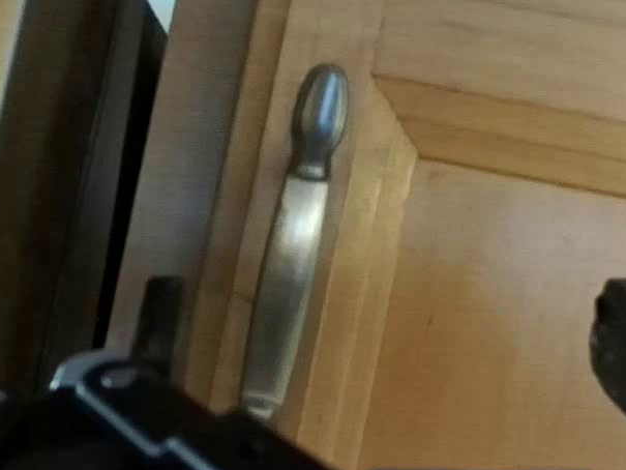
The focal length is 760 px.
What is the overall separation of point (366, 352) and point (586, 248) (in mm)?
72

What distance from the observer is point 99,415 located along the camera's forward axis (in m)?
0.106

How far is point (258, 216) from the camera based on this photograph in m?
0.212

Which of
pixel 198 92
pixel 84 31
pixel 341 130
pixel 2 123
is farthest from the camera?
pixel 198 92

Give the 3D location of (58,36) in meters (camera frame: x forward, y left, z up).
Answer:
(0.157, 0.054, 0.042)

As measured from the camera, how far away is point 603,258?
0.758 feet

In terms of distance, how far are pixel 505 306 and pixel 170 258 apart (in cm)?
10.2

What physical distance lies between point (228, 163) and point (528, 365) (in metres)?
0.106

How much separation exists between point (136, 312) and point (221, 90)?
75 mm

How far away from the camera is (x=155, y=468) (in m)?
0.095

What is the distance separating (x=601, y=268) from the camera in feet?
0.757

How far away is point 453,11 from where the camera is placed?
0.219 m

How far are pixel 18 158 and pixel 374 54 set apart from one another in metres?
0.109

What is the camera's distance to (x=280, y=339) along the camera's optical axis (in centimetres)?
19.2

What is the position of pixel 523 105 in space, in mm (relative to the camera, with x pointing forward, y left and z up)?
(221, -59, 37)

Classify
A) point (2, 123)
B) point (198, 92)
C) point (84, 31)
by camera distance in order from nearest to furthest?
point (2, 123) < point (84, 31) < point (198, 92)

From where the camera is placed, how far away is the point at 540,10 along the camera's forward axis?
0.223 meters

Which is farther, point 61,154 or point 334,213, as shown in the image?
point 334,213

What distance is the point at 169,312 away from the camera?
136 mm

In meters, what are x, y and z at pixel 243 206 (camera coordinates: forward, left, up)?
(0.216, 0.020, 0.008)

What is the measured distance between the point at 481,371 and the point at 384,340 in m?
0.030

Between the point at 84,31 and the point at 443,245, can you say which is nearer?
the point at 84,31

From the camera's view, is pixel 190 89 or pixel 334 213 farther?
pixel 190 89
